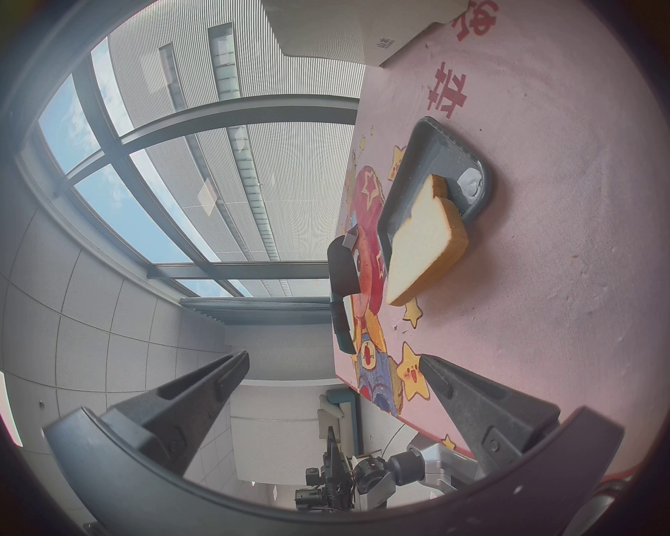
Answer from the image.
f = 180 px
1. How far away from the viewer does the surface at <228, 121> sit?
I'd say 52.8 cm.
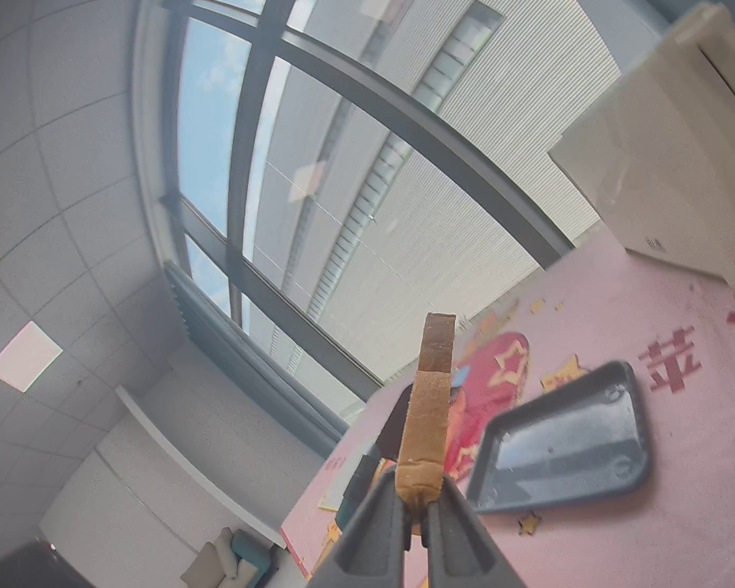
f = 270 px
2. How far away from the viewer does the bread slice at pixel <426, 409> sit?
I'd say 8.1 cm.
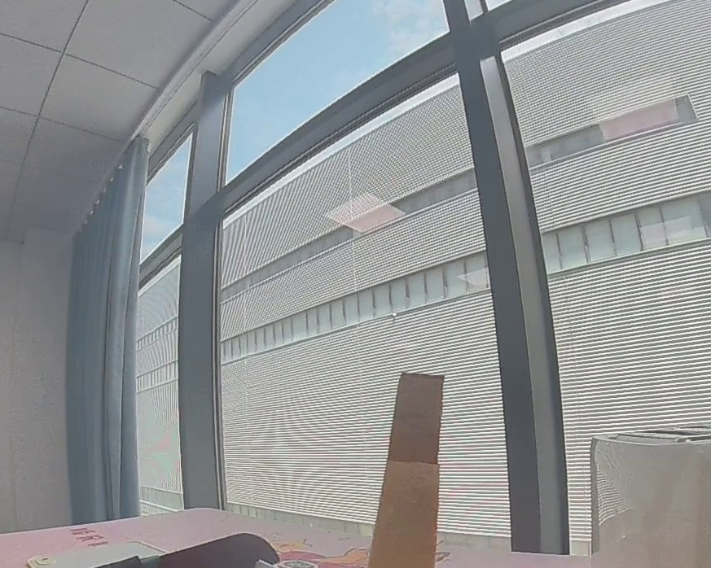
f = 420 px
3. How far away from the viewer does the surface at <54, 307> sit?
I'd say 329.9 cm.
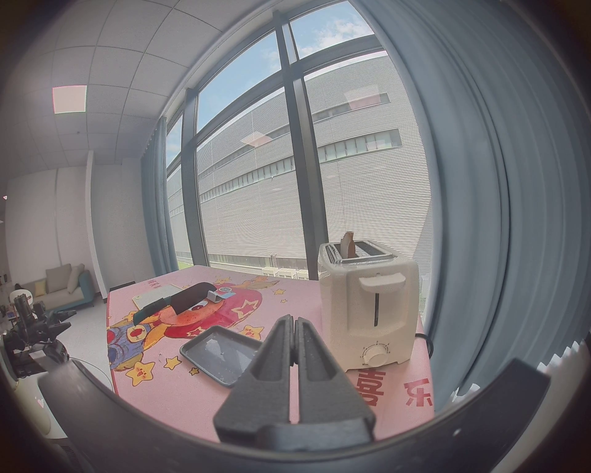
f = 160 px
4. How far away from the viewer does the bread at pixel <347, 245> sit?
I'd say 26.0 cm.
